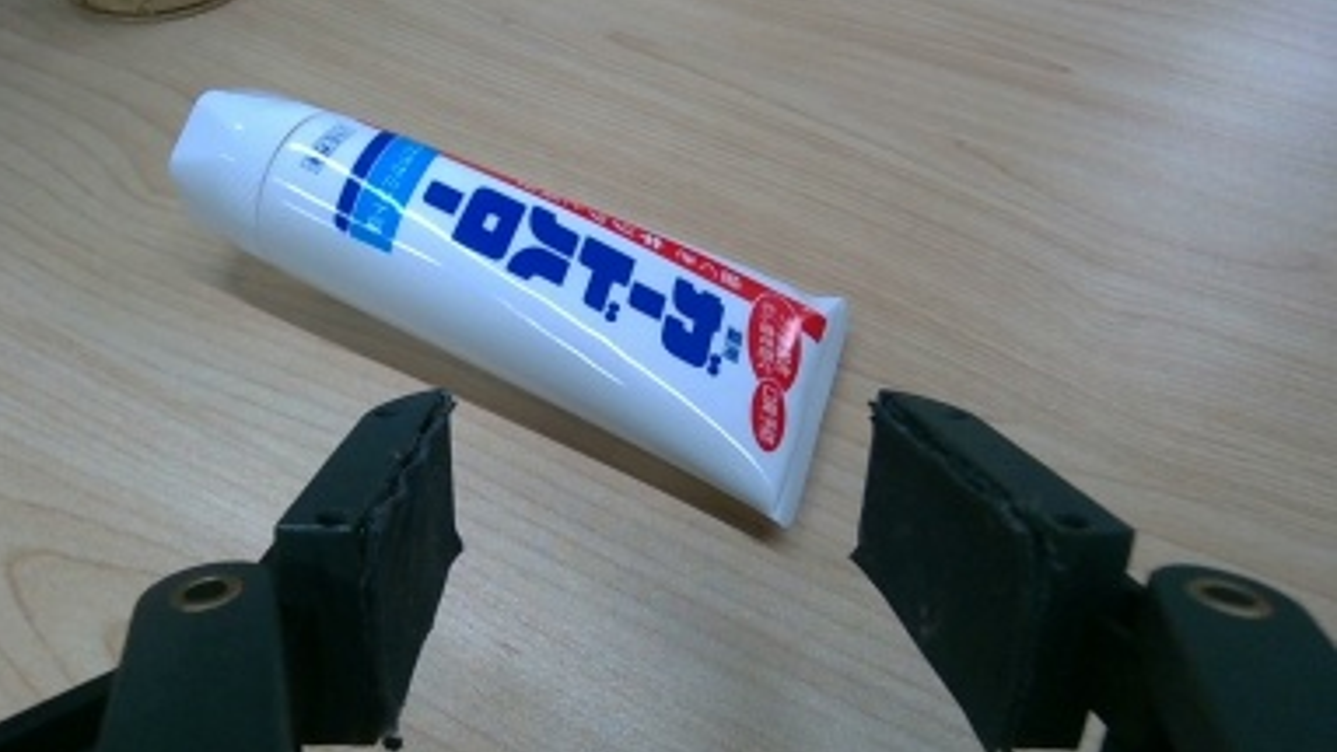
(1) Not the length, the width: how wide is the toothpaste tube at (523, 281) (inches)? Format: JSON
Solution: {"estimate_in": 1.6}
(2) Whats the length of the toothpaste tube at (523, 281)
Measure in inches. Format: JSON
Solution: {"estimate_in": 6.1}
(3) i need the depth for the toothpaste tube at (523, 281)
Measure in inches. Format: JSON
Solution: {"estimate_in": 6.1}
